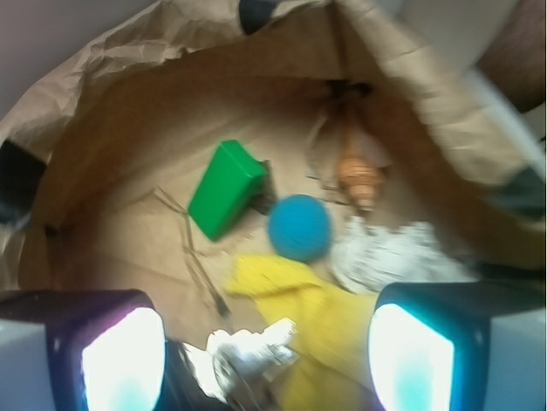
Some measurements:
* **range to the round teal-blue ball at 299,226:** 169 millimetres
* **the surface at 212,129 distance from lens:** 213 millimetres
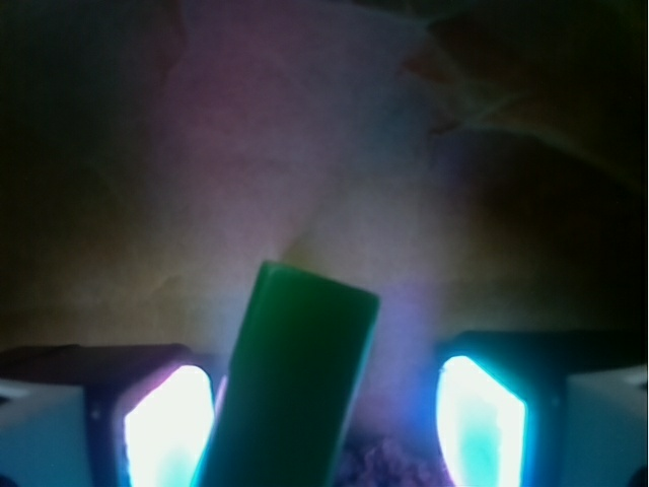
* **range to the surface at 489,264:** 66 millimetres
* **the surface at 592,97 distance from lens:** 66 millimetres
